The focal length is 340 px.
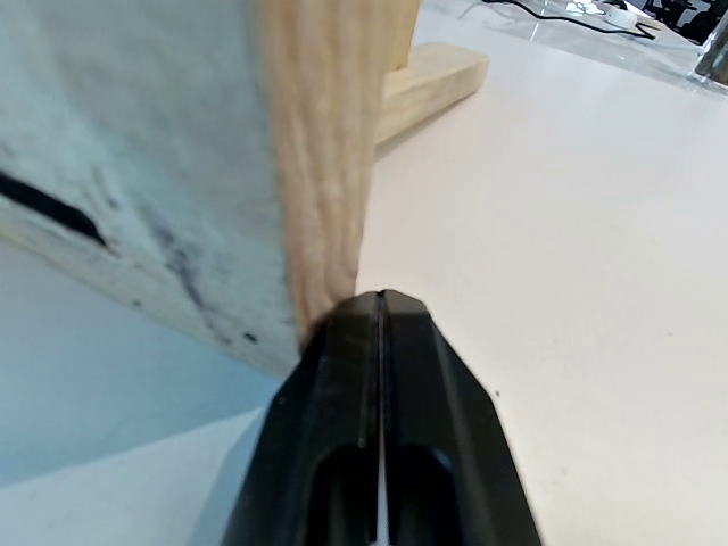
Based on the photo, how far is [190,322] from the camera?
88 mm

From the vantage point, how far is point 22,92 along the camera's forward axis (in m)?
0.061

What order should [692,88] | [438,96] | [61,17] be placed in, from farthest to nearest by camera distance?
[692,88] → [438,96] → [61,17]

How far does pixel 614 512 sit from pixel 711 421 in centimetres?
5.0

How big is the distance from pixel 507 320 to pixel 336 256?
0.067 meters

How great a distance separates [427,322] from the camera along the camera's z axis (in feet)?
0.248

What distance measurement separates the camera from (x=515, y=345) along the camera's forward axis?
0.348ft

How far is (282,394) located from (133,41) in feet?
0.191

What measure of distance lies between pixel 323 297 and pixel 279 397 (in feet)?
0.077

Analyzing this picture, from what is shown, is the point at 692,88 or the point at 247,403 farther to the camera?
the point at 692,88

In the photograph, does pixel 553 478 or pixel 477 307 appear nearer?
pixel 553 478

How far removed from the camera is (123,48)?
49mm

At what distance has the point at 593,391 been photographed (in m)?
0.100

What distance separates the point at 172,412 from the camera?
81 mm

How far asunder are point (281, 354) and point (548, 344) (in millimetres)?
82

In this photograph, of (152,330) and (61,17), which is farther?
(152,330)

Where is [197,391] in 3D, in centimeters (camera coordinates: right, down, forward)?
(-4.2, 2.5, 8.4)

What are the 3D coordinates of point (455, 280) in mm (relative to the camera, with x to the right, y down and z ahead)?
(30, -4, 120)

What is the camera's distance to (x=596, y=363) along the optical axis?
0.107 meters

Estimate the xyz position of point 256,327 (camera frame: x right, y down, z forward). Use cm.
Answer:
(-2.5, 0.8, 7.7)

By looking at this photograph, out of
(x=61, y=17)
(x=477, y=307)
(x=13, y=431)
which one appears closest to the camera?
(x=61, y=17)

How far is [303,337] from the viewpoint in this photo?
0.249 ft

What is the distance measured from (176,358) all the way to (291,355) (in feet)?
0.105
